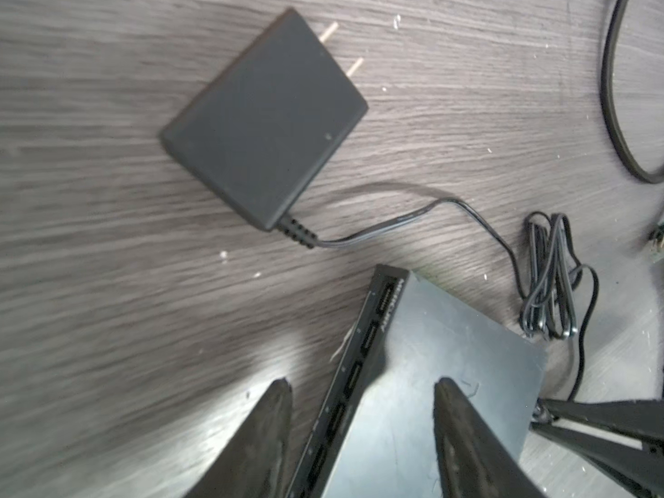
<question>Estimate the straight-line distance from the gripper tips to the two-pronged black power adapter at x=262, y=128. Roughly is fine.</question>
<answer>roughly 8 cm</answer>
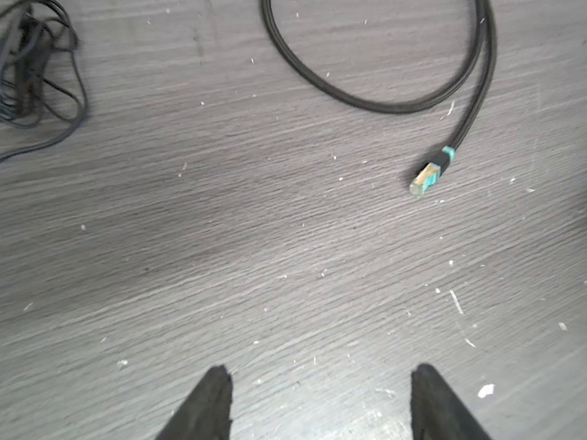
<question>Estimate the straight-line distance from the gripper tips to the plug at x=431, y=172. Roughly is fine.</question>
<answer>roughly 18 cm</answer>
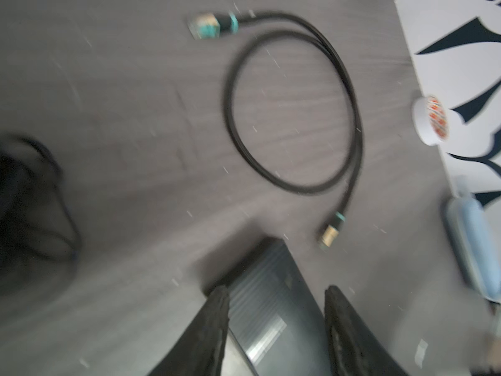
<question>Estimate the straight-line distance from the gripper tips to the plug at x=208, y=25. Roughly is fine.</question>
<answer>roughly 21 cm</answer>
